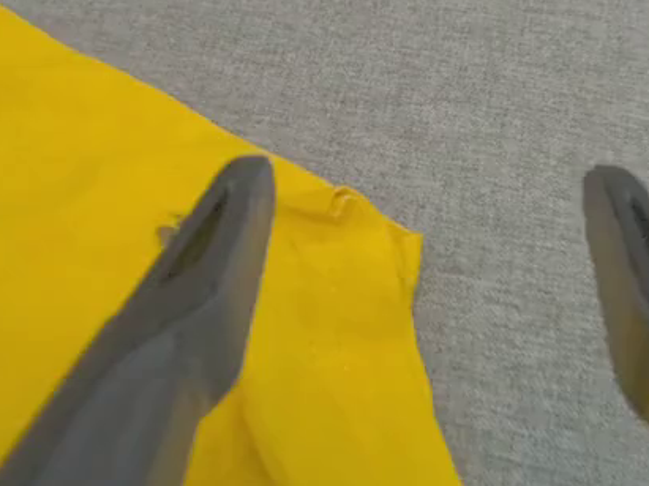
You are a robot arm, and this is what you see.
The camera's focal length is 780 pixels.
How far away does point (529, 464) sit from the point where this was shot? 14.9 cm
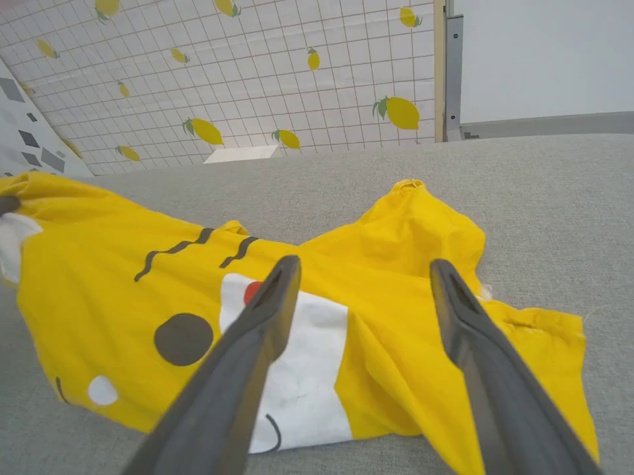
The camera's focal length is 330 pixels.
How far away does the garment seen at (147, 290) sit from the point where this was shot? 21.2 cm
